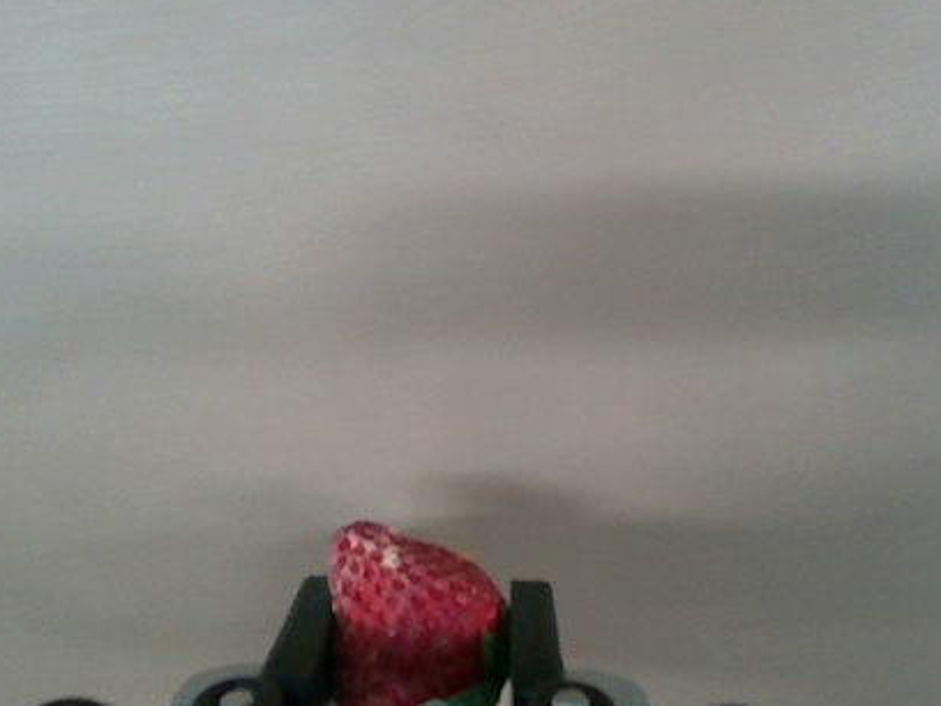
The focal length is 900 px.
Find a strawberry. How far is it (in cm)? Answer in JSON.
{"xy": [411, 663], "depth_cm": 13.6}
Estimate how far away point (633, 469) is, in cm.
18.8
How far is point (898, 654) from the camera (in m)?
0.193
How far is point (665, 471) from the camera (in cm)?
18.8
